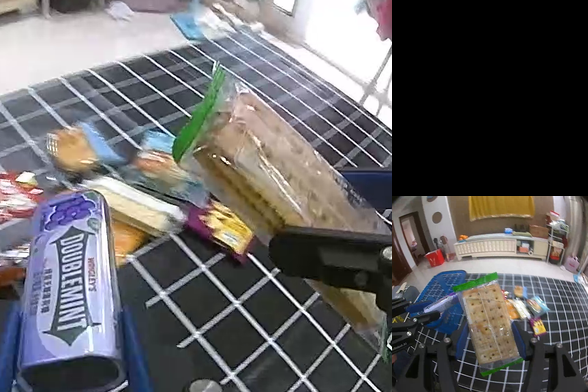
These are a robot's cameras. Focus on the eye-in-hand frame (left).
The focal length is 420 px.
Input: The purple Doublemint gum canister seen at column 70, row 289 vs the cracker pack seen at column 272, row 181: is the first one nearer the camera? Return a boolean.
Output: True
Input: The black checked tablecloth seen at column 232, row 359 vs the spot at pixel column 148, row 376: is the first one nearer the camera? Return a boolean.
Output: False
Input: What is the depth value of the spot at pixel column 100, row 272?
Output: 11.1 centimetres
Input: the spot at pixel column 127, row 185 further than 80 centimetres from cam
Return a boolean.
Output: False
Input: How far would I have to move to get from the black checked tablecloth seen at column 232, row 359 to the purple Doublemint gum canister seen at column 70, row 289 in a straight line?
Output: 25.9 centimetres
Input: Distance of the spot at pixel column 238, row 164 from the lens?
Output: 14.8 centimetres
